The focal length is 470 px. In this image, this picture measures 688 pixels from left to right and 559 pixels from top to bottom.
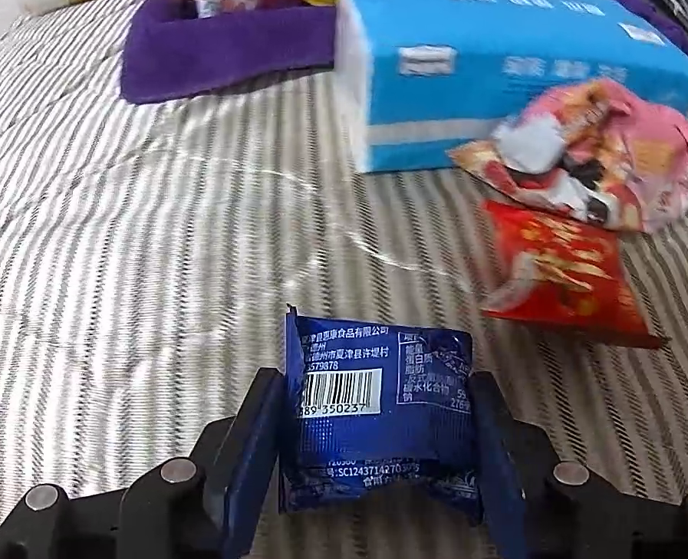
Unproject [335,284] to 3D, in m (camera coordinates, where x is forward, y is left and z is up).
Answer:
(0.152, 0.003, -0.001)

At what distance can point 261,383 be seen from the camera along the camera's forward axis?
10.8cm

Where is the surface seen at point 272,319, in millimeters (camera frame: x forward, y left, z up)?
(144, 22, -12)

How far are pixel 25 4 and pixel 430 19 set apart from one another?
42.9 centimetres

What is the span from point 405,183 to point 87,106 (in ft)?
0.62

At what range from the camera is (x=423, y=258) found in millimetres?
158

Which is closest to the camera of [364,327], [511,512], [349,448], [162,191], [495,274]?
[511,512]

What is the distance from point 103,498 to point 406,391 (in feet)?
0.23

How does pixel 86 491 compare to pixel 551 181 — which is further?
pixel 551 181

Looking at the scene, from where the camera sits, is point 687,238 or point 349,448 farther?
point 687,238

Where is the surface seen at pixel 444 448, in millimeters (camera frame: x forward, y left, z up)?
(96, -21, -37)

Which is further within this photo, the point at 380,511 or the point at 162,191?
the point at 162,191

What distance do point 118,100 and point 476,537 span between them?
10.41 inches

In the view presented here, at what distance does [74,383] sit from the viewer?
13.0 centimetres

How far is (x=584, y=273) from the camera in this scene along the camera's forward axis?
120mm

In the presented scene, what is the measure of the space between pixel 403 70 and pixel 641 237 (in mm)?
115

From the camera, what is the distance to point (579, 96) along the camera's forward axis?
0.12 meters

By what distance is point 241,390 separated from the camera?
0.13m

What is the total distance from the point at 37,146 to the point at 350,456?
22.7 centimetres

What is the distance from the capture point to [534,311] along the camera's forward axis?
0.385 feet

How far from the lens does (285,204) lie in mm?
176

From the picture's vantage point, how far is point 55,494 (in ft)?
0.22

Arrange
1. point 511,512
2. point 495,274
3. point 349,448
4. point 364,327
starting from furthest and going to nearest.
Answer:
point 495,274 > point 364,327 > point 349,448 > point 511,512
